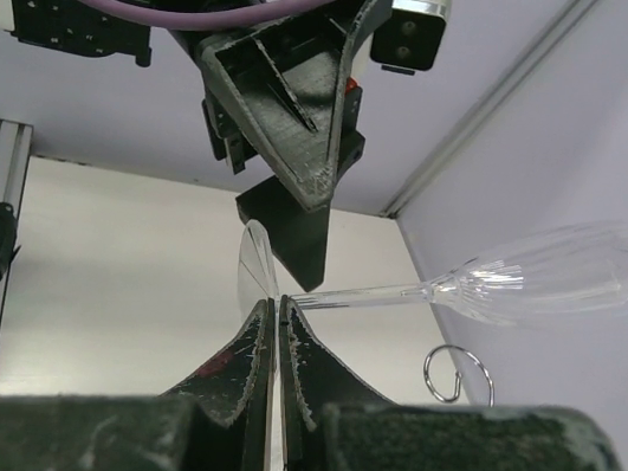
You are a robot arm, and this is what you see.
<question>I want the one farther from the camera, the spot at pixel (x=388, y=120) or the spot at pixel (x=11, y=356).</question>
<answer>The spot at pixel (x=388, y=120).</answer>
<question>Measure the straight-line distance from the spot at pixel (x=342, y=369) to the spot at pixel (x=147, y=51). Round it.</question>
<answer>25 cm.</answer>
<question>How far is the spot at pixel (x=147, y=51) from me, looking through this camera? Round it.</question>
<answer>28 cm.</answer>
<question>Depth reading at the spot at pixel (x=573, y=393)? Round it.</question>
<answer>69 cm.</answer>
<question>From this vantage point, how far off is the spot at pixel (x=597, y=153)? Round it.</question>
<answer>71 cm.</answer>
